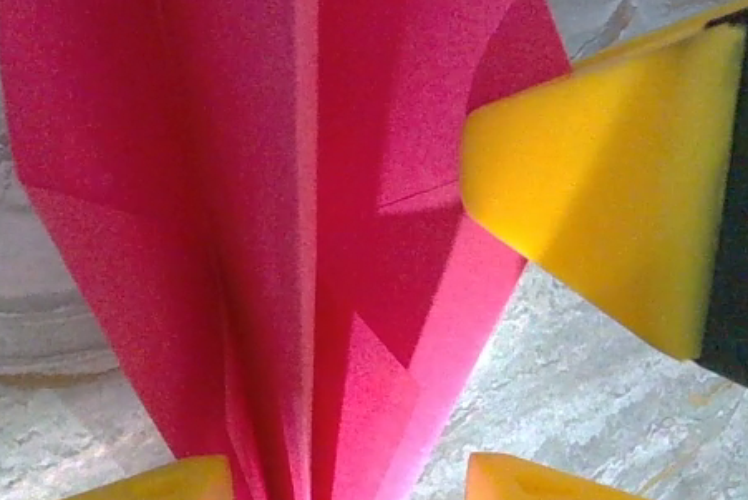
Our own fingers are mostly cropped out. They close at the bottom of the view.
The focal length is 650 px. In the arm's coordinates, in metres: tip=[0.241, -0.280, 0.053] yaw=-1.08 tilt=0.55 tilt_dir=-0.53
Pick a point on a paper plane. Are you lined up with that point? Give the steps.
Paper plane: pixel (297, 178)
Where the gripper would land: (310, 453)
Error right in the image ≈ -0.001 m
Error up in the image ≈ 0.044 m
Image right, in the arm's axes = (cos(yaw), sin(yaw)) = (cos(-1.08), sin(-1.08)) = (0.471, -0.882)
Image up, in the arm's axes = (-sin(yaw), cos(yaw)) = (0.882, 0.471)
Move = error right * image right + error up * image up = -0.001 * (0.471, -0.882) + 0.044 * (0.882, 0.471) = (0.038, 0.022) m
Goal = tip + move = (0.241, -0.280) + (0.038, 0.022) = (0.279, -0.258) m
Distance to move = sqrt(0.038^2 + 0.022^2) = 0.044 m
Lined up (within 0.02 m)? 0.044 >= 0.02, so no
